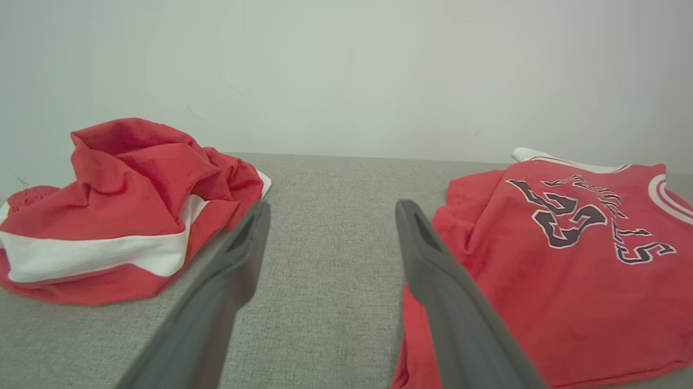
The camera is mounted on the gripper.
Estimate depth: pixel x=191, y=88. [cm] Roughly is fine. Looks like 60 centimetres.
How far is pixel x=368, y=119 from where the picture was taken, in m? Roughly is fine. I'd estimate 0.63 metres.
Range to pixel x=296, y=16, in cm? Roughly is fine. Roughly 55 centimetres from the viewpoint.
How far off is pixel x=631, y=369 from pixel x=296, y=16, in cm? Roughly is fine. roughly 62 centimetres
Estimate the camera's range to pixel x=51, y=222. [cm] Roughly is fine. Looks like 20 centimetres.
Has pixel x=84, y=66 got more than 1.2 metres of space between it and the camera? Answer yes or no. no
